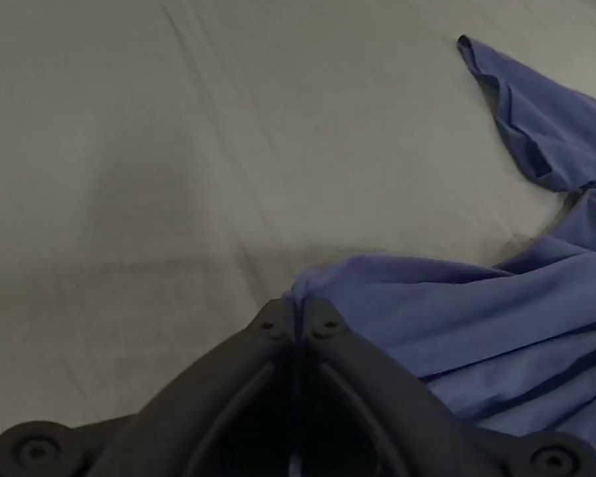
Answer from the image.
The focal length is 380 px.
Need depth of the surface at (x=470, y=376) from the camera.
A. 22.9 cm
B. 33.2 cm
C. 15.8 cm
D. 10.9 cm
C

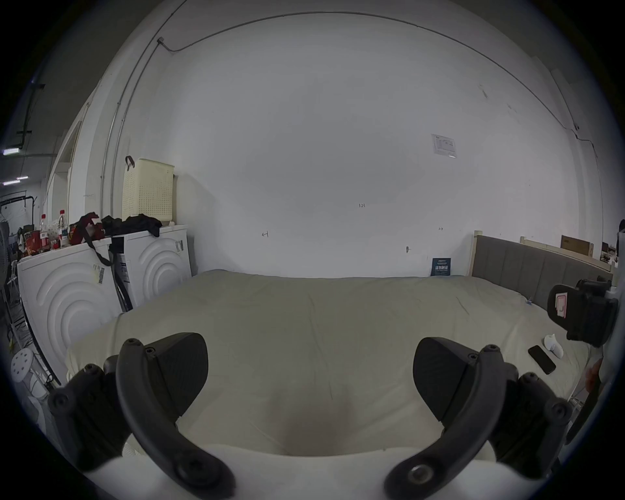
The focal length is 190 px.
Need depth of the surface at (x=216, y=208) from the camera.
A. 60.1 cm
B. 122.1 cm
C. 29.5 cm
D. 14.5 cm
B

